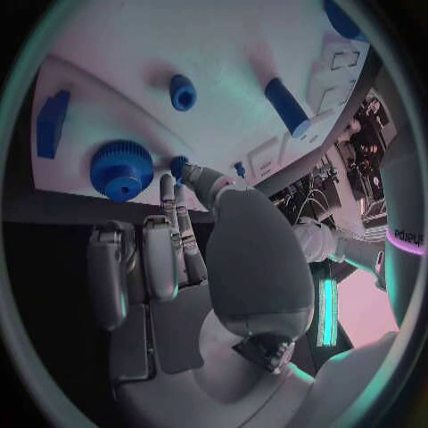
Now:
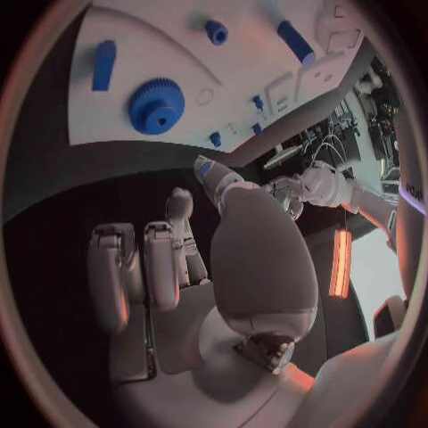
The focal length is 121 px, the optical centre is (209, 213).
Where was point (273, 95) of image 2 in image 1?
[256, 161]
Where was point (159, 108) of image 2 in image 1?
[119, 177]
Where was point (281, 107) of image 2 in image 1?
[264, 171]
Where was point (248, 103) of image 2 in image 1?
[228, 170]
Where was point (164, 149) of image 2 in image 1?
[137, 208]
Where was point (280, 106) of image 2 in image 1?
[263, 171]
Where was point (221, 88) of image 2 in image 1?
[198, 155]
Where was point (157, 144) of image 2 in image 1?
[129, 203]
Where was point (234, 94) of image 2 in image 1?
[213, 160]
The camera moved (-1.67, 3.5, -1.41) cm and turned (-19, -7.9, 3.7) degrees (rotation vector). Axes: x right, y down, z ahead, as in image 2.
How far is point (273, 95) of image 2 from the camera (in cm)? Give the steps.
Match in image 1: (256, 161)
Lens distortion: too large to triangulate
Estimated depth ~ 16.0 cm
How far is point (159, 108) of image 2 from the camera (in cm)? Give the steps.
Match in image 1: (119, 177)
Lens distortion: too large to triangulate
Estimated depth ~ 9.3 cm
